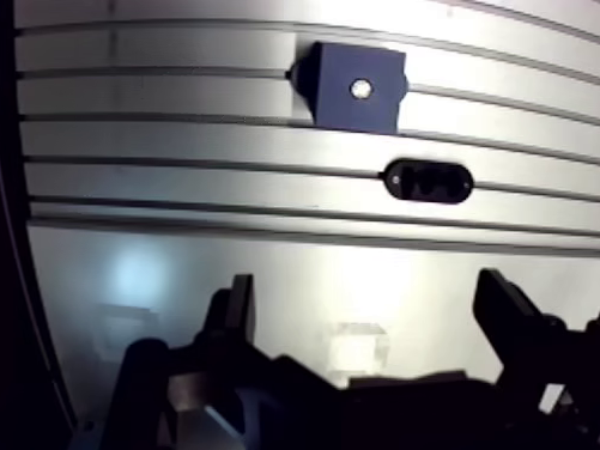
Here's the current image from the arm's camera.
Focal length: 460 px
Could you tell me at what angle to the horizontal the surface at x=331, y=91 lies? ~2 deg.
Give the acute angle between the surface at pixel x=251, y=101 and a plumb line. ~90 deg.
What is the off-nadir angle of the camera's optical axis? ~22 deg.
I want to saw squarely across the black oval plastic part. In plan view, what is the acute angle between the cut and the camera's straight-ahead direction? ~0 deg.
